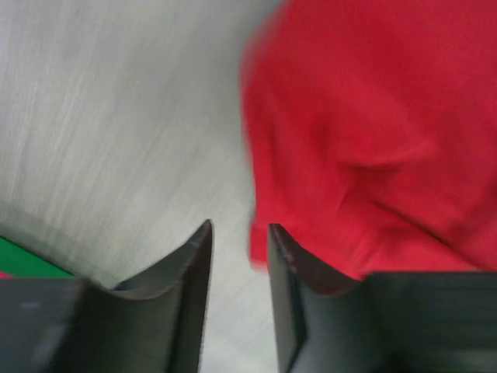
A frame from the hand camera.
- Does the end effector have to travel left to line up with the red cloth at (370, 96)?
- No
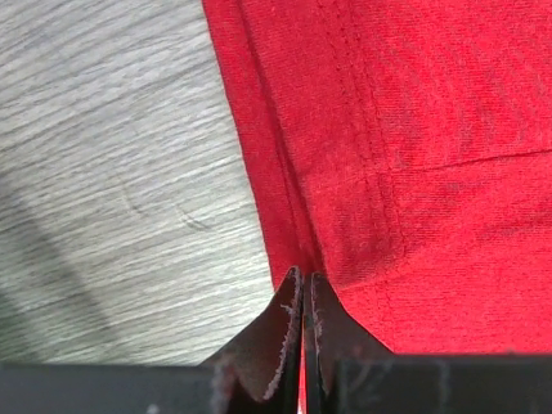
- Does the end effector have to travel left to line up with the red cloth at (478, 94)?
- No
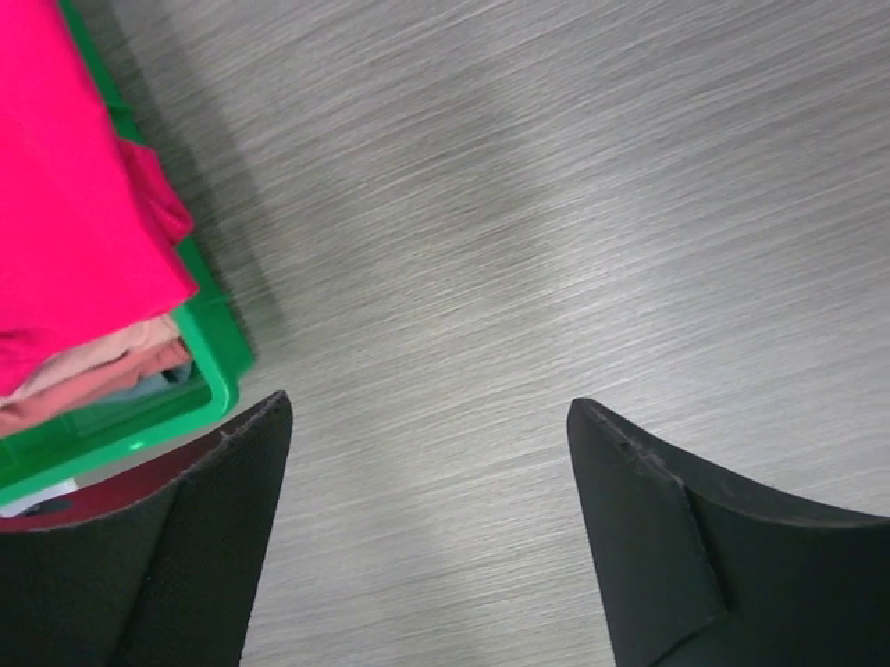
- Does the end effector have to travel left to line up with the cloth at (93, 218)?
- Yes
